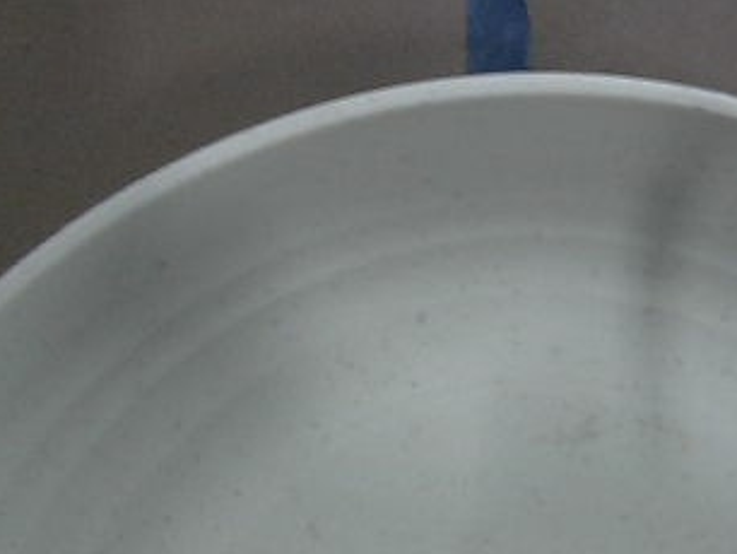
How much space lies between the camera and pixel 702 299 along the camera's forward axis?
0.162 meters

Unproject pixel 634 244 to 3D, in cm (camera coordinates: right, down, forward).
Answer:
(3.9, -0.5, 16.0)

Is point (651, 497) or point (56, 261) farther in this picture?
point (651, 497)

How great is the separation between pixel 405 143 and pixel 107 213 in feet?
0.123

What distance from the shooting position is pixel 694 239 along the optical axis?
0.158 m

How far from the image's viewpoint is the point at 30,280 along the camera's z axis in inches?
5.52

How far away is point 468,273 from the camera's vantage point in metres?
0.162

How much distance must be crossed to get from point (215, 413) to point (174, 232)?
1.14 inches

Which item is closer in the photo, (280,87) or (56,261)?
(56,261)

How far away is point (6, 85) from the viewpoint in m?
0.171

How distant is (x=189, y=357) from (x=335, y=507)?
0.030 m

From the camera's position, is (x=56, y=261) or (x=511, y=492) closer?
(x=56, y=261)

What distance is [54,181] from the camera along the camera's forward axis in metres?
0.170

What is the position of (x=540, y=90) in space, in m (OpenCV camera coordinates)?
(0.022, -0.024, 0.142)

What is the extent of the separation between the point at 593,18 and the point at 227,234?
0.216ft

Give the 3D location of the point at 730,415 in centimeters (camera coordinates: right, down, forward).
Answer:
(5.4, 2.1, 16.2)

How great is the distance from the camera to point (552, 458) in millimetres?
163

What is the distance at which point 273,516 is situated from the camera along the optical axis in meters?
0.163

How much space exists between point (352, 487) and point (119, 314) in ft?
0.134

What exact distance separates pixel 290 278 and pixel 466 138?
0.104 ft

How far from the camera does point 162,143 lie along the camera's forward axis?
0.557 ft
